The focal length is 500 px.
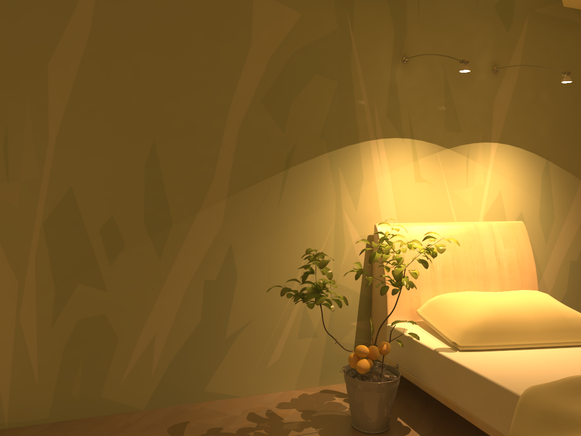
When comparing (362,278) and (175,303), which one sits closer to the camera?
(175,303)

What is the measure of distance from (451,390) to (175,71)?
74.2 inches

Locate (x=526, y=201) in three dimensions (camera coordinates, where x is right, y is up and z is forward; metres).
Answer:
(1.47, 0.10, 3.14)

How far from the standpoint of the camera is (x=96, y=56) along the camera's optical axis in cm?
225

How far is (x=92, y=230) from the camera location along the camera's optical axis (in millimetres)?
2296

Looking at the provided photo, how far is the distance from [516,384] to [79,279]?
1879 mm

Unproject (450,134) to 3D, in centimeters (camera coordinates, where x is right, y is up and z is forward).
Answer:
(92, 48, 291)

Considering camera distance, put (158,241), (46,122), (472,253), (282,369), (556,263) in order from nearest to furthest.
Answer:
(46,122), (158,241), (282,369), (472,253), (556,263)

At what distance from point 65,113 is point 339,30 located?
4.63 feet

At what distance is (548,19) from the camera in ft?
10.1

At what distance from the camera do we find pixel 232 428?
227 cm

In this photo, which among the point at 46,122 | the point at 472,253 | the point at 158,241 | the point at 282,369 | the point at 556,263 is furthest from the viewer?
the point at 556,263

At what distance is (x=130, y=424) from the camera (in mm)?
2297

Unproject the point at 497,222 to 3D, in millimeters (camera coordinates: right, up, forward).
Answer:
(1241, -25, 3010)

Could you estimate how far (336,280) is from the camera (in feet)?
8.97

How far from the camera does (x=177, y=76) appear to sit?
7.78 feet

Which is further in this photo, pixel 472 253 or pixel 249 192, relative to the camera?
pixel 472 253

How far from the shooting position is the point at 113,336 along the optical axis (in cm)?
236

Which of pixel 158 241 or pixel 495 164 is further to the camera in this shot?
pixel 495 164

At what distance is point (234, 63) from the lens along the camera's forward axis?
246 centimetres

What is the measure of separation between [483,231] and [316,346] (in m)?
1.18

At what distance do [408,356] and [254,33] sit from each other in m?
1.75

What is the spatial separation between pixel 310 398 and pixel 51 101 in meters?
1.88
